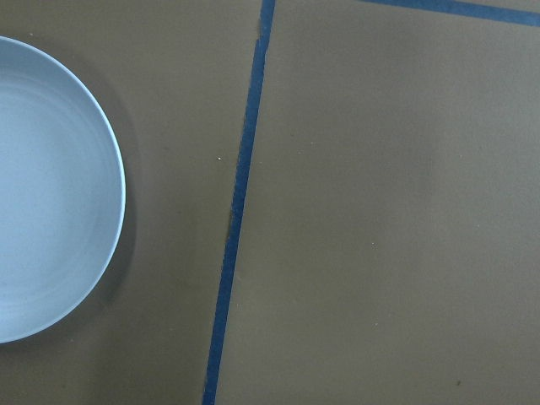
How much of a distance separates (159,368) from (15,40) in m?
0.285

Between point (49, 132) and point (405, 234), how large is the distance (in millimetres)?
290

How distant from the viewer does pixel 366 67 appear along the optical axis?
0.303m

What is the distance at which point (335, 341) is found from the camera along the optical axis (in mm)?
312

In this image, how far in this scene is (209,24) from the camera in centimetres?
30.3

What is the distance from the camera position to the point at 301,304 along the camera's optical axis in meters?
0.311

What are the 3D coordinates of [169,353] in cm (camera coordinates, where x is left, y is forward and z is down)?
(8.2, 31.4, 12.2)

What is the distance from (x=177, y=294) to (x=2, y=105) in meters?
0.201

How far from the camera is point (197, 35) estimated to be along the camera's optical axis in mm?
304

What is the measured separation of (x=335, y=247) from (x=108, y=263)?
0.595ft

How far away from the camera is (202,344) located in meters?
0.313

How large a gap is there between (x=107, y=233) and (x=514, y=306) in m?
0.322

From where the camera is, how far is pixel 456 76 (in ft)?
0.990

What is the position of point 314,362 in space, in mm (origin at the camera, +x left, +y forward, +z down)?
(-35, 312, 129)

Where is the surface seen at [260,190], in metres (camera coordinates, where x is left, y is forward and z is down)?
(0.009, 0.308, -0.009)

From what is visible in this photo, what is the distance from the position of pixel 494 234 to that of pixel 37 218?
35.9 cm

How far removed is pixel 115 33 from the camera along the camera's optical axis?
0.305 meters

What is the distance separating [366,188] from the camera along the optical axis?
307mm
